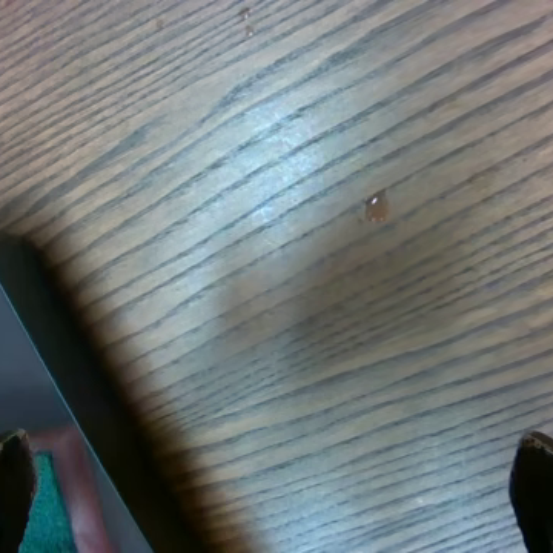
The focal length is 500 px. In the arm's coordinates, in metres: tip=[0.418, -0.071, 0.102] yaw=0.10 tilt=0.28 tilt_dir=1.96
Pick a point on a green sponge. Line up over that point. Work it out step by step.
Green sponge: at (48, 529)
Where the gripper would land: (293, 319)
Gap right in the picture ≈ -0.108 m
Gap up in the picture ≈ -0.098 m
Picture right, in the arm's axes = (cos(yaw), sin(yaw)) = (cos(0.10), sin(0.10)) = (0.995, 0.100)
Picture up, in the arm's axes = (-sin(yaw), cos(yaw)) = (-0.100, 0.995)
Move = gap right × picture right + gap up × picture up = -0.108 × (0.995, 0.100) + (-0.098) × (-0.100, 0.995) = (-0.098, -0.108) m
New position = tip + move = (0.418, -0.071) + (-0.098, -0.108) = (0.320, -0.179) m
Length of the move = √((-0.098)² + (-0.108)²) = 0.146 m
Lined up to begin with (within 0.02 m)? 0.146 ≥ 0.02, so no
